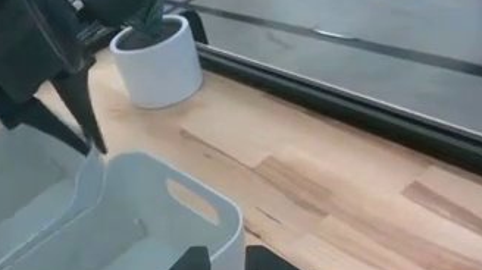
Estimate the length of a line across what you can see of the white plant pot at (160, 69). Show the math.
True span: about 9.4 cm
Edges: (121, 76), (196, 51)
Apparent span = sqrt((196 - 121)^2 + (76 - 51)^2) = 79 px
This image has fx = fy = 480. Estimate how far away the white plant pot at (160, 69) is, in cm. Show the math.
Distance from the camera = focal length * true span / apparent span = 480 * 9.4 / 79 = 57.1 cm
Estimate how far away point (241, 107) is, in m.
0.52
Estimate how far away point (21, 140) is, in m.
0.43
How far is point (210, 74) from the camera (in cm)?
60.0
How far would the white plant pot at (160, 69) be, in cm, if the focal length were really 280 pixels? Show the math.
Distance from the camera = focal length * true span / apparent span = 280 * 9.4 / 79 = 33.3 cm
